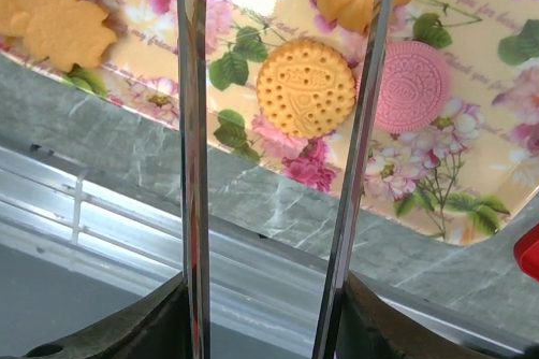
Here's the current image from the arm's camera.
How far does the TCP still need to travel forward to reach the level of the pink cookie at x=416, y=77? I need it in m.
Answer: 0.097 meters.
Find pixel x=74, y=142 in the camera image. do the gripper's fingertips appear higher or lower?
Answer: The gripper's fingertips are lower in the camera image.
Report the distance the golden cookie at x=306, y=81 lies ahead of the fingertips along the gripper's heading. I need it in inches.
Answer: I'd say 3.9 inches.
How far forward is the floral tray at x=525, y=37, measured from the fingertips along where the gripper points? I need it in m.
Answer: About 0.102 meters.
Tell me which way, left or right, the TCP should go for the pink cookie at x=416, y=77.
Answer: Looks like right.
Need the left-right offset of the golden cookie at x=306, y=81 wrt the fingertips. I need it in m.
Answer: Probably 0.016 meters to the right.
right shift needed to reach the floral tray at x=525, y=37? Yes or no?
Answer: Yes.
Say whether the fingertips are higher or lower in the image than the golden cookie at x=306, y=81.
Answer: The fingertips are lower in the image.
